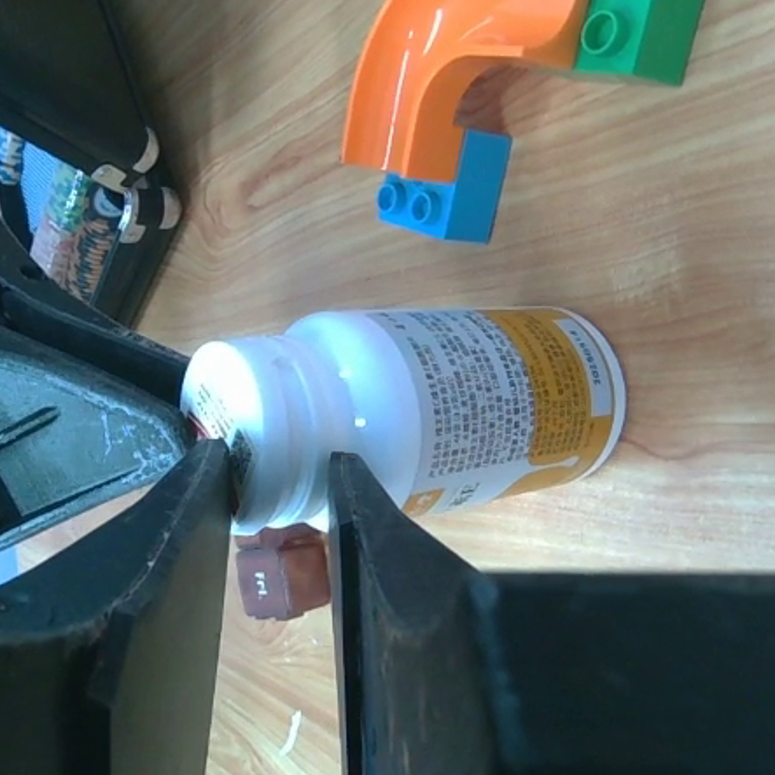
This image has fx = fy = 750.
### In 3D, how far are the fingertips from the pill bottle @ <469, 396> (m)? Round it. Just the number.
0.04

